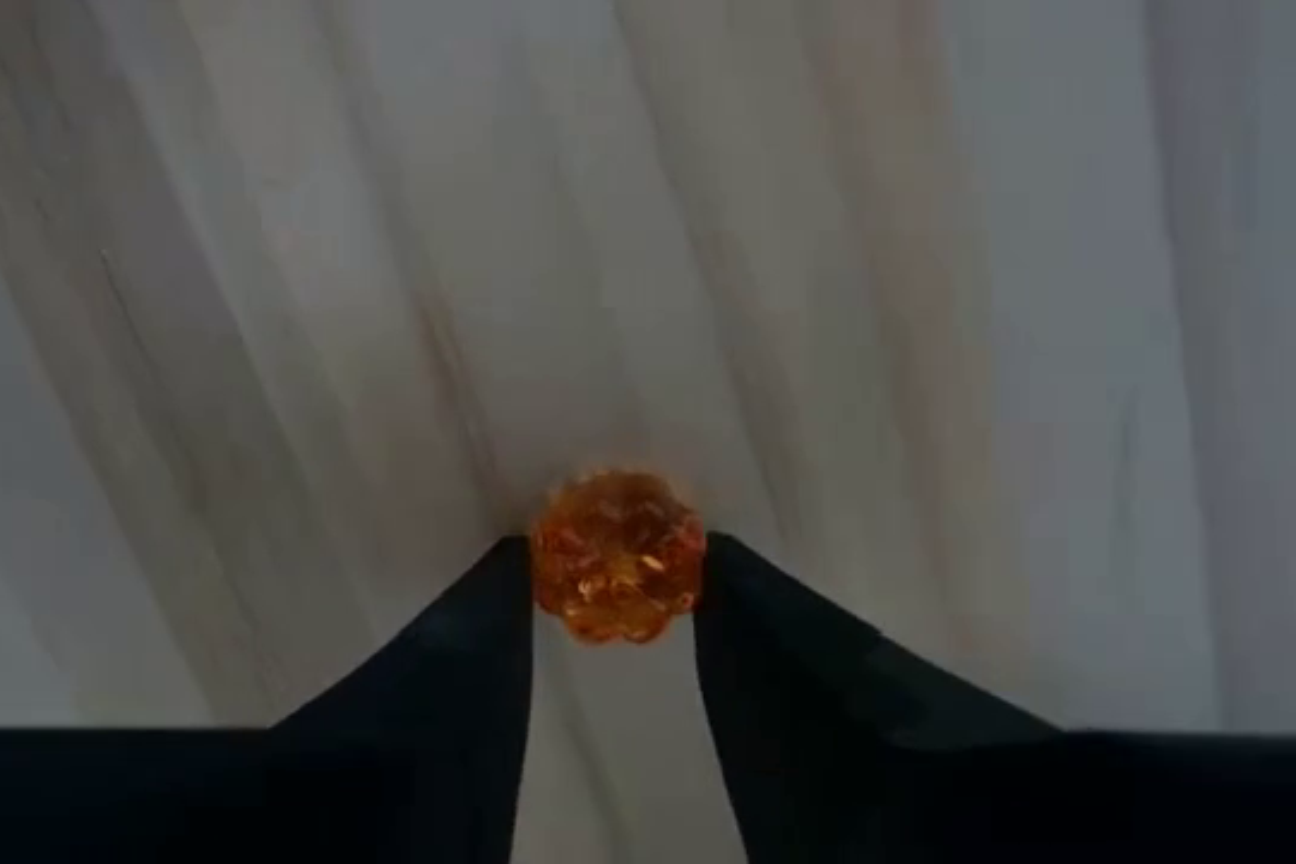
Ignore everything else; how wide is the orange pumpkin bead? I need it in inches. Tell me briefly.
Approximately 0.8 inches.
What's the z-distance of the orange pumpkin bead from the camera? I need it in inches. Tell me briefly.
3.8 inches.
